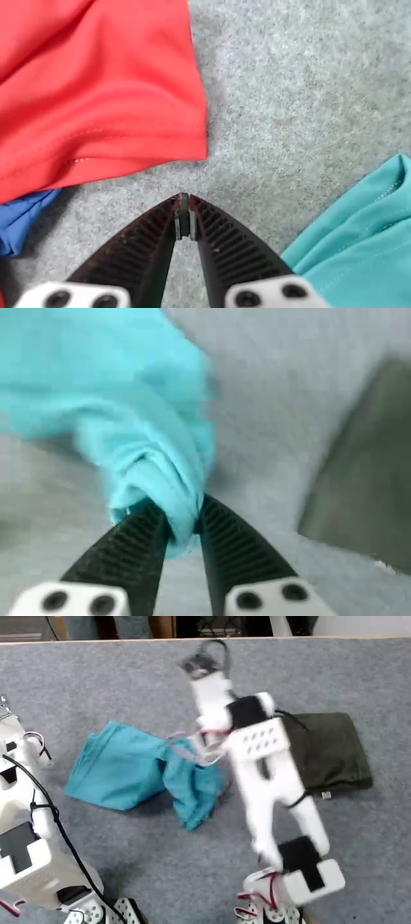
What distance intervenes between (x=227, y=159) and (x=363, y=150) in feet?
0.225

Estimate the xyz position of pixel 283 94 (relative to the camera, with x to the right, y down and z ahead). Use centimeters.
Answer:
(4.3, -2.9, 14.9)

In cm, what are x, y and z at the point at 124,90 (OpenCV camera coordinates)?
(-3.2, -2.7, 12.8)

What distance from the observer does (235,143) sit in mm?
148

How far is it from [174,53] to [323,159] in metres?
0.090

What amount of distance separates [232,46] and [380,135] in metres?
0.087

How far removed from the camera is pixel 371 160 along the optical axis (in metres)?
0.149

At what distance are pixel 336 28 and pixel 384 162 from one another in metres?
0.072

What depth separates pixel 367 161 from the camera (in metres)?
0.149

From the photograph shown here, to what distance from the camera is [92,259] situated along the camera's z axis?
0.088 meters

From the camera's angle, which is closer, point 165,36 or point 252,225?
point 165,36

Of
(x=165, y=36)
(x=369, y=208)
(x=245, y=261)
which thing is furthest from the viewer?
(x=369, y=208)

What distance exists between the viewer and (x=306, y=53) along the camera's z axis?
149 mm

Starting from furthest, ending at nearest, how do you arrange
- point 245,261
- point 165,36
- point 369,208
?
point 369,208 → point 165,36 → point 245,261

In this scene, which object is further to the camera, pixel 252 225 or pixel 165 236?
pixel 252 225

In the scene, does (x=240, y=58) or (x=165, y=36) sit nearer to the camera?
(x=165, y=36)

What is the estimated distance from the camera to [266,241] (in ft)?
0.487

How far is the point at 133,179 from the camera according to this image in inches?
5.84

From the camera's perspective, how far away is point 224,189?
0.485 ft

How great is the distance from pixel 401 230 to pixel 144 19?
150 mm

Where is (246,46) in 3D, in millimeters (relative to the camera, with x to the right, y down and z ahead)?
(24, -53, 149)

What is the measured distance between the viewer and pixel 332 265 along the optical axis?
0.139 m

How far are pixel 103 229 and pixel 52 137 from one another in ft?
0.175
